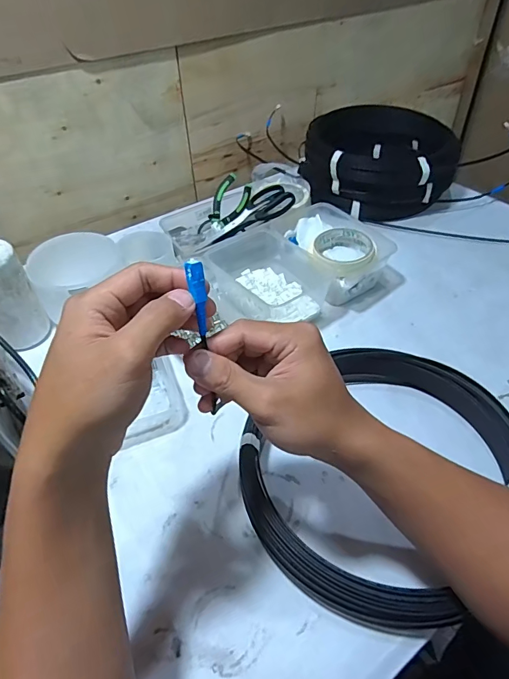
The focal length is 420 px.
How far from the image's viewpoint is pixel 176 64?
0.81m

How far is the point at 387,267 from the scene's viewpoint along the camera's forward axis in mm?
682

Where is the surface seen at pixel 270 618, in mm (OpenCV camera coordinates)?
(13, 234, 355)

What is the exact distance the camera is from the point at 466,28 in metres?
1.21

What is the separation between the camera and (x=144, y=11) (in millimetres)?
702

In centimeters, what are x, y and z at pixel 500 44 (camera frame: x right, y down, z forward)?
(68.7, -82.5, 118.5)

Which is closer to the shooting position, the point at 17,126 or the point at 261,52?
the point at 17,126

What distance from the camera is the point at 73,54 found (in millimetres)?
694

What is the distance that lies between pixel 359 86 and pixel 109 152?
0.71m

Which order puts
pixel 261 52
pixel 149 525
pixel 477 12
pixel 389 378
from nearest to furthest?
pixel 149 525, pixel 389 378, pixel 261 52, pixel 477 12

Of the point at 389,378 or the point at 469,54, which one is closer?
the point at 389,378

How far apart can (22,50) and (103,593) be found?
771 mm

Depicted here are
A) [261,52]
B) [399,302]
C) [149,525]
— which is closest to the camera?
[149,525]

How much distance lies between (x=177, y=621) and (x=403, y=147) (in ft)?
3.02

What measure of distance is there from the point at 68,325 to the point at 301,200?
58.2 centimetres

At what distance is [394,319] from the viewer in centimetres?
61.1

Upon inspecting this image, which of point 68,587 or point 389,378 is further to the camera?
point 389,378

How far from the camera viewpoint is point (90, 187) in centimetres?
85.0

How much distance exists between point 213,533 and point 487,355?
401 mm

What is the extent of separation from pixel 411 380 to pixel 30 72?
74.8cm

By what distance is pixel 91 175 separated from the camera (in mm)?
837

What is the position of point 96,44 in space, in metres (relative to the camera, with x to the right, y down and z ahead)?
(-0.262, -0.488, 0.701)

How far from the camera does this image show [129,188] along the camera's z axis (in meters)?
0.90
